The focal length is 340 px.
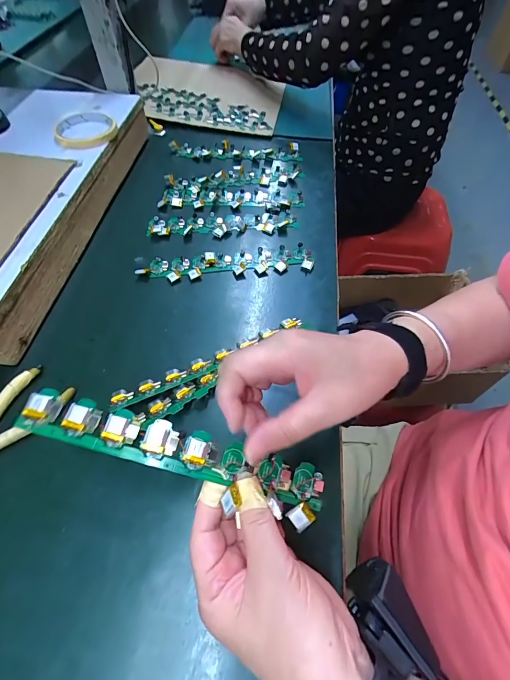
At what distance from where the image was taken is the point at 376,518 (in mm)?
375

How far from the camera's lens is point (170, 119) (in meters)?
0.67

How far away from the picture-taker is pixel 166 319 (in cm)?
40.8

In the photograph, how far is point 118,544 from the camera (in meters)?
0.28

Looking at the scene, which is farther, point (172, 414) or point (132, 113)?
point (132, 113)

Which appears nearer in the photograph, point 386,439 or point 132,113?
point 386,439

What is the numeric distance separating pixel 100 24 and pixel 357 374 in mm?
668

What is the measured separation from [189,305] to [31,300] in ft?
0.56

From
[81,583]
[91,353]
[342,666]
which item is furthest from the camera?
[91,353]

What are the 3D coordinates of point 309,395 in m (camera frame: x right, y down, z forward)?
(0.036, 0.037, 0.223)

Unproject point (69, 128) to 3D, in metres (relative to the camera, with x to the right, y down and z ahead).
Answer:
(-0.285, -0.326, 0.520)

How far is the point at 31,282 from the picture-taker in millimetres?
366

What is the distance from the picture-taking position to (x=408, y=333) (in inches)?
10.47

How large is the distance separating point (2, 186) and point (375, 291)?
0.69 meters

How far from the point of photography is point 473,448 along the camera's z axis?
31.5 centimetres

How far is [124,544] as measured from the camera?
0.28m

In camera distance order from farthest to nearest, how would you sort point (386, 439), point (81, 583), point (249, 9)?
point (249, 9), point (386, 439), point (81, 583)

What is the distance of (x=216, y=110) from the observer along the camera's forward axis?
2.266 feet

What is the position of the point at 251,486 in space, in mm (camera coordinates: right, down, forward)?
(-2, 99, 228)

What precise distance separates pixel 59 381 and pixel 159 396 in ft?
0.37

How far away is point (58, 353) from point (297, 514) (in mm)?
302

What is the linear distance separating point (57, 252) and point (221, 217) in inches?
9.00

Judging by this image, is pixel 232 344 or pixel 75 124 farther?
pixel 75 124
